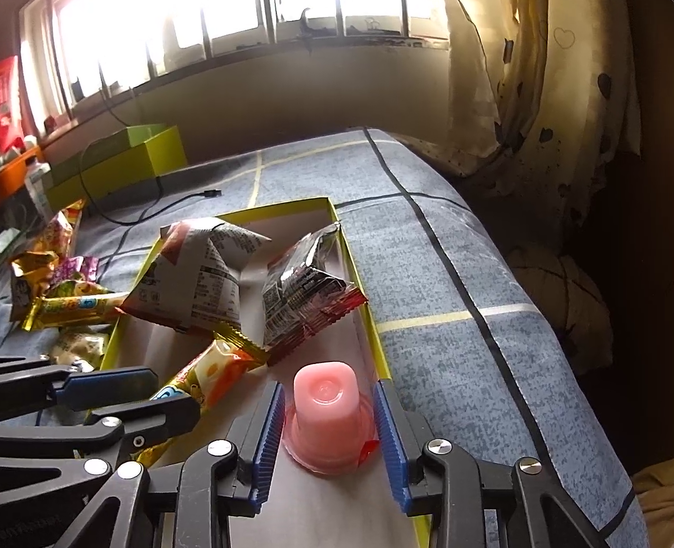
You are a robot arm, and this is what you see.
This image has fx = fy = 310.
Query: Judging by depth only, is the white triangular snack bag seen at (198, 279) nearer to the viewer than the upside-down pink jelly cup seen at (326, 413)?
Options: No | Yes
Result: No
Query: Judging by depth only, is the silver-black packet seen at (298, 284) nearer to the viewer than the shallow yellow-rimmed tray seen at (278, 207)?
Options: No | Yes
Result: Yes
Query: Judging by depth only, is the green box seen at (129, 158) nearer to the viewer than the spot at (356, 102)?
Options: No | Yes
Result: Yes
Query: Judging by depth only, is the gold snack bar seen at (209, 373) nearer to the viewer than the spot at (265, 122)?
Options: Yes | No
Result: Yes
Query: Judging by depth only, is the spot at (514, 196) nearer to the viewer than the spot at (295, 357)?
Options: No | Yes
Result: No
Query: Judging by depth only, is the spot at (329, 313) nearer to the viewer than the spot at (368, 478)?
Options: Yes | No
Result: No
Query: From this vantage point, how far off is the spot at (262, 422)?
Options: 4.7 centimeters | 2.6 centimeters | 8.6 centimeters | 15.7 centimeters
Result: 8.6 centimeters
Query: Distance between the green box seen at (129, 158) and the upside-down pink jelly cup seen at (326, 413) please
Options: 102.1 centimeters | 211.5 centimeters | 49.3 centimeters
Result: 49.3 centimeters
